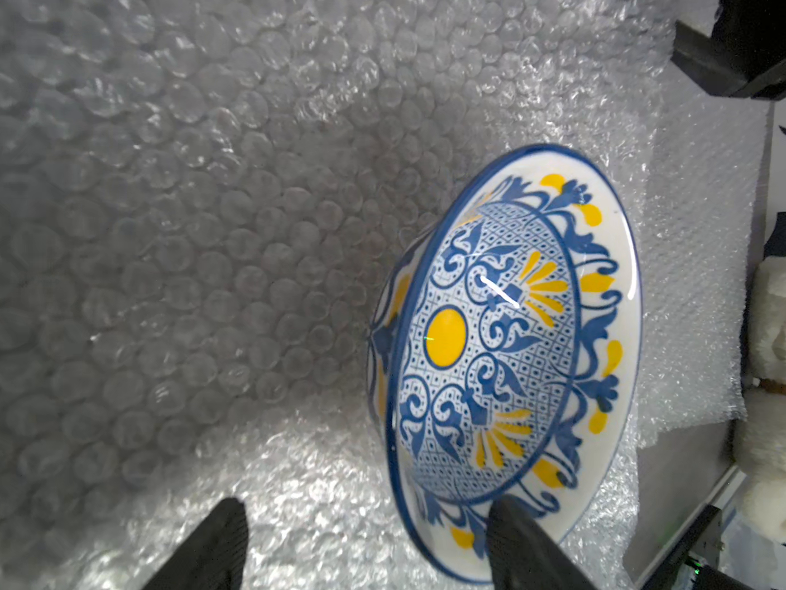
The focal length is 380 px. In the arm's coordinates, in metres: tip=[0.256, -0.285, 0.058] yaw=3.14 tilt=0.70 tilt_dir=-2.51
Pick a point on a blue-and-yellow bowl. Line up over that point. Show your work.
Blue-and-yellow bowl: pixel (505, 355)
Where the gripper would land: (292, 461)
Offset right in the image ~ 0.087 m
Offset up in the image ~ 0.027 m
Image right, in the arm's axes = (cos(yaw), sin(yaw)) = (cos(3.14), sin(3.14)) = (-1.000, 0.002)
Image up, in the arm's axes = (-sin(yaw), cos(yaw)) = (-0.002, -1.000)
Move = offset right * image right + offset up * image up = 0.087 * (-1.000, 0.002) + 0.027 * (-0.002, -1.000) = (-0.087, -0.027) m
Goal = tip + move = (0.256, -0.285) + (-0.087, -0.027) = (0.169, -0.312) m
Distance to move = sqrt((-0.087)**2 + (-0.027)**2) = 0.091 m
Lined up before moving (within 0.02 m)? 0.091 >= 0.02, so no
